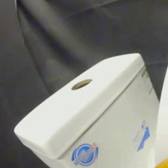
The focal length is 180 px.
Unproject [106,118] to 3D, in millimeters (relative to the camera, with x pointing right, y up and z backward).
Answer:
(38, -69, -325)

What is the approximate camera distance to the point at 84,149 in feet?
0.909

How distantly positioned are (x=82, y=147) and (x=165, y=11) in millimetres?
725

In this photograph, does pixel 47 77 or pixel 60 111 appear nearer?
pixel 60 111

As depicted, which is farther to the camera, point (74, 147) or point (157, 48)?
point (157, 48)

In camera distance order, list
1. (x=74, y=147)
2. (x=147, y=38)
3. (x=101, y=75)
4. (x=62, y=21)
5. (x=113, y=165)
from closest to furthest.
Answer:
(x=74, y=147), (x=113, y=165), (x=101, y=75), (x=147, y=38), (x=62, y=21)

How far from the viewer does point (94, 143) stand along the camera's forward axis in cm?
29.4

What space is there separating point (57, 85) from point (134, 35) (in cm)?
68.2

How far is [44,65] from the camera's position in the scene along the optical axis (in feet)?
4.057

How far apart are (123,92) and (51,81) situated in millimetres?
978

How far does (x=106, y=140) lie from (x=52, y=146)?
11.7 cm

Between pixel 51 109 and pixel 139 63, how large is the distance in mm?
248

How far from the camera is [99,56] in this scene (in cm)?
102.2

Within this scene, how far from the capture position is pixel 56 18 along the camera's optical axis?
105.9 centimetres

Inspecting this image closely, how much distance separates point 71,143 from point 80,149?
21 mm

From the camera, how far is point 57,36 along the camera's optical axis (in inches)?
43.68

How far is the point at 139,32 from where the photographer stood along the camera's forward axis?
82.0 cm

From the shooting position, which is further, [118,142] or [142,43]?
[142,43]

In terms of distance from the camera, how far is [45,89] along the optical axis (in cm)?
127.4

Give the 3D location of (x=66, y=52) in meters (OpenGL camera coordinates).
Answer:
(-0.121, 0.209, -1.131)

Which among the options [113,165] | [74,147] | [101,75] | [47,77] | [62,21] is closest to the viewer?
[74,147]

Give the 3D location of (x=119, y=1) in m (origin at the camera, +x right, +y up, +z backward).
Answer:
(0.125, 0.442, -0.793)

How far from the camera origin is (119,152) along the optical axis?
334 mm
